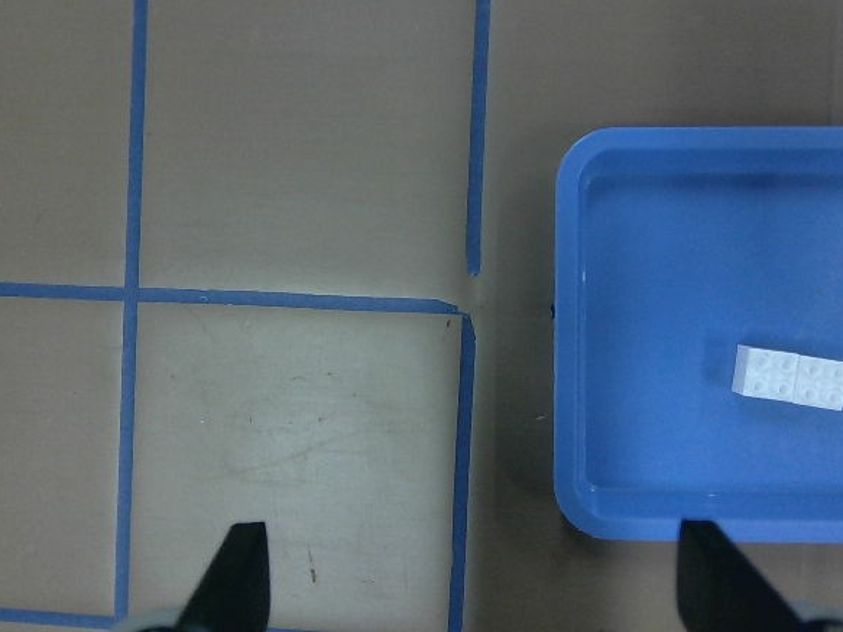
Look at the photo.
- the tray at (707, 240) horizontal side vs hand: Right
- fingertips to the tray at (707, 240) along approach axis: 11.9 in
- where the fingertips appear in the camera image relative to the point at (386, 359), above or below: Below
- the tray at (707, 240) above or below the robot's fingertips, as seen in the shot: Above
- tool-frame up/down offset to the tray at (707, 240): 2.3 in up
